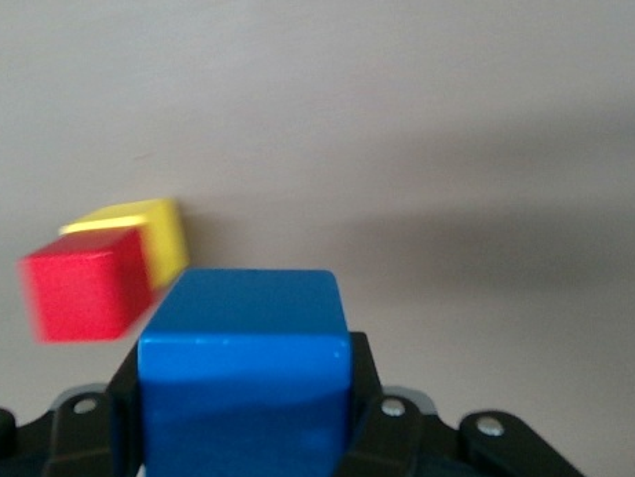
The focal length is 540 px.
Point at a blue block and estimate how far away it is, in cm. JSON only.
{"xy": [244, 350], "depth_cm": 12.3}
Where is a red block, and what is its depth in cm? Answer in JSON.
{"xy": [88, 286], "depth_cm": 25.9}
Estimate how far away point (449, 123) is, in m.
0.320
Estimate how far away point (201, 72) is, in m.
0.340
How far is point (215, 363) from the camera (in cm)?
12.3
